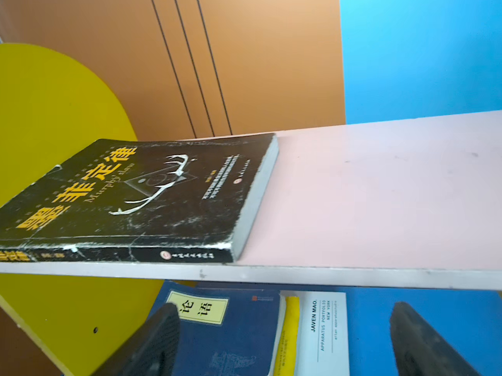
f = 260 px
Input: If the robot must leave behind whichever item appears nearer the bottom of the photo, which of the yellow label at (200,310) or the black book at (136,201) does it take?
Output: the black book
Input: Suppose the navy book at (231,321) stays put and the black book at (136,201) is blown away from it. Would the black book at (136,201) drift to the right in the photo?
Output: no
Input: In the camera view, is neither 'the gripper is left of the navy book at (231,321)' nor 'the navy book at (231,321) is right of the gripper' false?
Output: no
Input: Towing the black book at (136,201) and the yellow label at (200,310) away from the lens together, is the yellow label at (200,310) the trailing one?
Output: no
